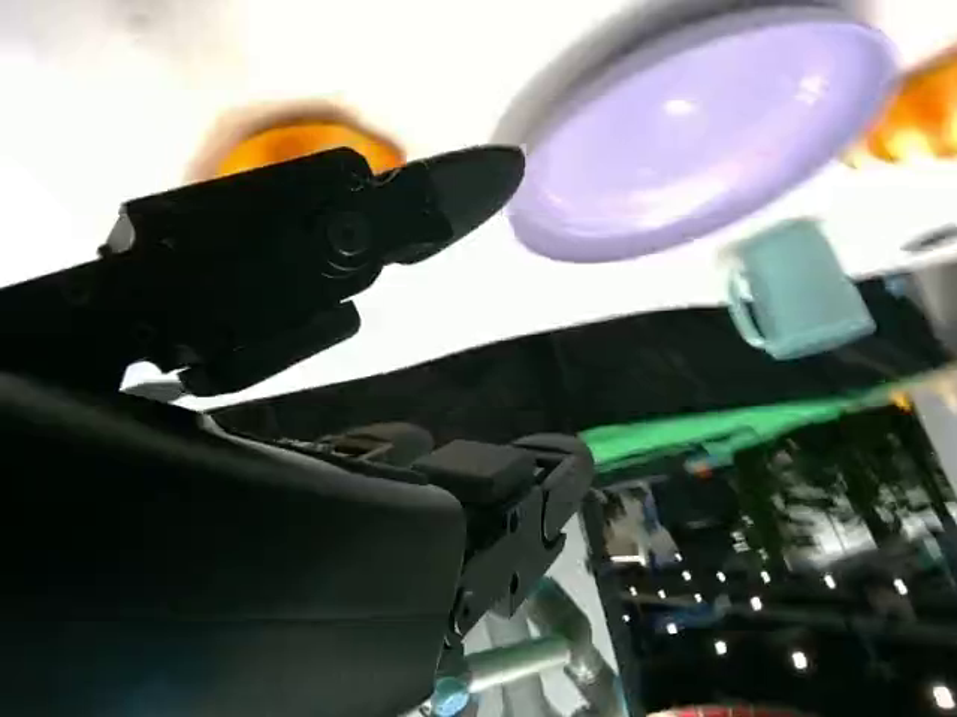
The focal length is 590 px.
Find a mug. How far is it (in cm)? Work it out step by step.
Position in the image: (793, 292)
Endpoints: (733, 323), (842, 269)
Span in the image = √((842 - 733)² + (323 - 269)²) = 122 px
True span ≈ 9.3 cm
Depth = focal length · true span / span in the image = 590 · 9.3 / 122 = 45.0 cm
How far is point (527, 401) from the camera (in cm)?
88.4
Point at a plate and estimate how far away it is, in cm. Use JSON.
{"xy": [703, 135], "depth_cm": 31.5}
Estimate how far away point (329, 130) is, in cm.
24.4
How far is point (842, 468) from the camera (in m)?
4.113
